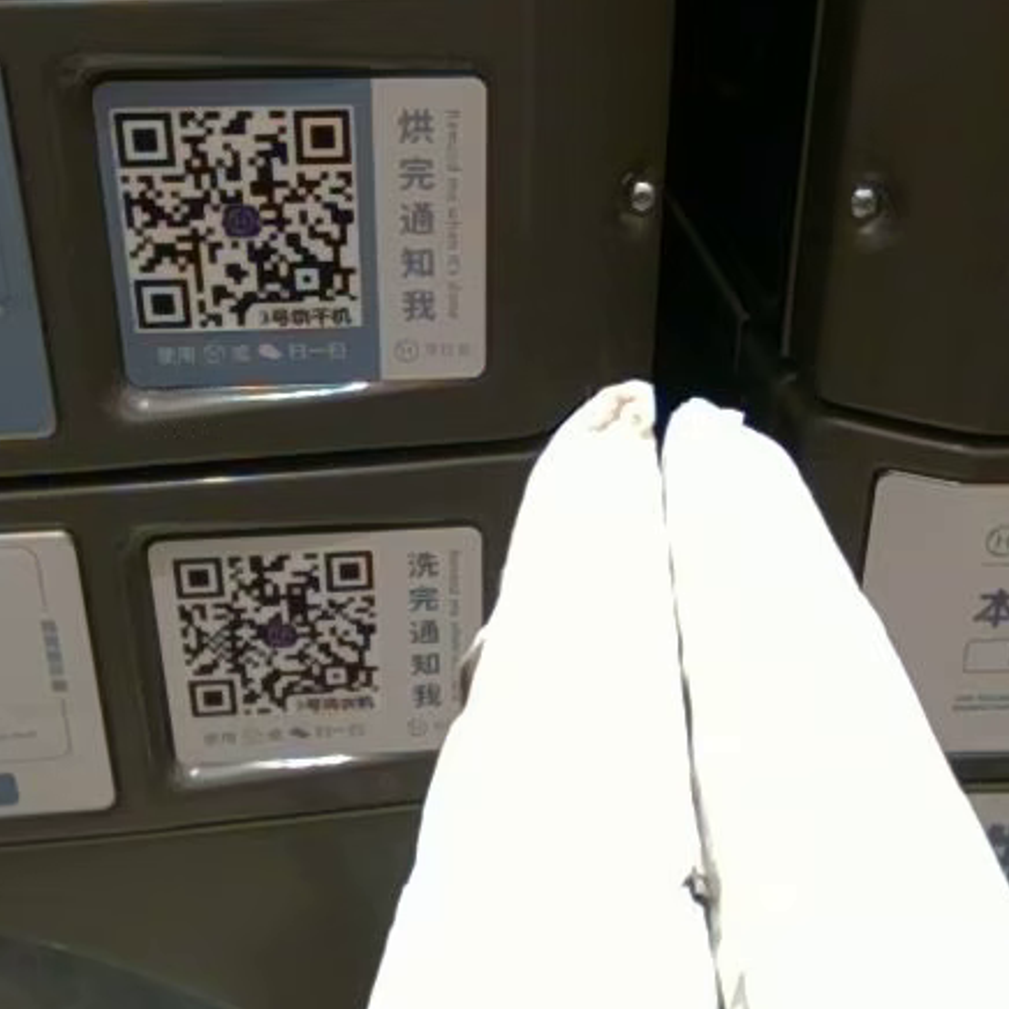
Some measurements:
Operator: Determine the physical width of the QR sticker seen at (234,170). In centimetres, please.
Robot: Approx. 6.3cm.
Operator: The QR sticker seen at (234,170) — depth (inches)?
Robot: Approx. 15.7in.
